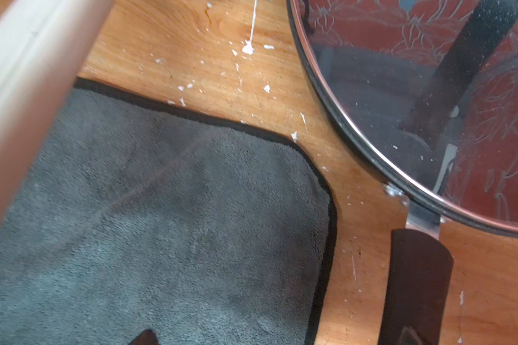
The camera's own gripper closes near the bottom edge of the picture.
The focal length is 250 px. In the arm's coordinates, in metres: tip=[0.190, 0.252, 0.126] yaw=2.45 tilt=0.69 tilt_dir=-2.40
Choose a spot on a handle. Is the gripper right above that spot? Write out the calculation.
Handle: at (420, 259)
Going straight down, the gripper lands at: (266, 298)
Gap right in the picture ≈ 0.079 m
Gap up in the picture ≈ 0.030 m
Picture right, in the arm's axes = (cos(yaw), sin(yaw)) = (cos(2.45), sin(2.45)) = (-0.770, 0.638)
Picture up, in the arm's axes = (-sin(yaw), cos(yaw)) = (-0.638, -0.770)
Move = gap right × picture right + gap up × picture up = 0.079 × (-0.770, 0.638) + 0.030 × (-0.638, -0.770) = (-0.080, 0.027) m
Goal = tip + move = (0.190, 0.252) + (-0.080, 0.027) = (0.110, 0.279) m
Distance to move = √((-0.080)² + 0.027²) = 0.084 m
Lined up (within 0.02 m)? 0.084 ≥ 0.02, so no
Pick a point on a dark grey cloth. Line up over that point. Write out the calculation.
Dark grey cloth: at (163, 228)
Going straight down, the gripper lands at: (266, 298)
Gap right in the picture ≈ -0.086 m
Gap up in the picture ≈ 0.052 m
Picture right, in the arm's axes = (cos(yaw), sin(yaw)) = (cos(2.45), sin(2.45)) = (-0.770, 0.638)
Picture up, in the arm's axes = (-sin(yaw), cos(yaw)) = (-0.638, -0.770)
Move = gap right × picture right + gap up × picture up = -0.086 × (-0.770, 0.638) + 0.052 × (-0.638, -0.770) = (0.033, -0.095) m
Goal = tip + move = (0.190, 0.252) + (0.033, -0.095) = (0.223, 0.157) m
Distance to move = √(0.033² + (-0.095)²) = 0.101 m
Lined up before moving (within 0.02 m)? 0.101 ≥ 0.02, so no
